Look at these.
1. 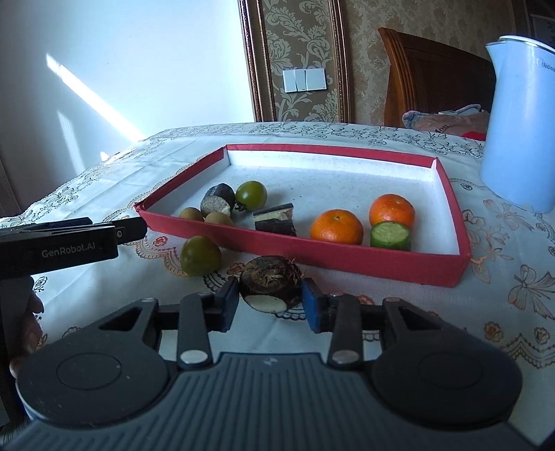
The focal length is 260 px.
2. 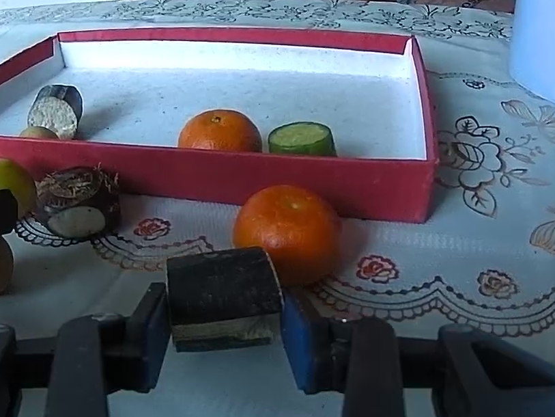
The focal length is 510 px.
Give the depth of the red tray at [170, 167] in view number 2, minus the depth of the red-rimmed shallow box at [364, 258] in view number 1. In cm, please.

7.1

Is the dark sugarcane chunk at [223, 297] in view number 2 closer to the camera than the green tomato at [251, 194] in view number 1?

yes

